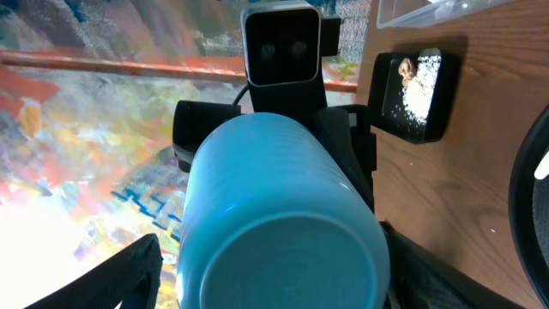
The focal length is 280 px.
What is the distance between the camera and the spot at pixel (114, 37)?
864 mm
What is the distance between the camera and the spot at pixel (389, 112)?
700 mm
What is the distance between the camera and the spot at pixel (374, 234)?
70 mm
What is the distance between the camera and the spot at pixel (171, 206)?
1082 mm
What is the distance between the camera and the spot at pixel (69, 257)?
1118 mm
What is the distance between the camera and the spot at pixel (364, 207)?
73 mm
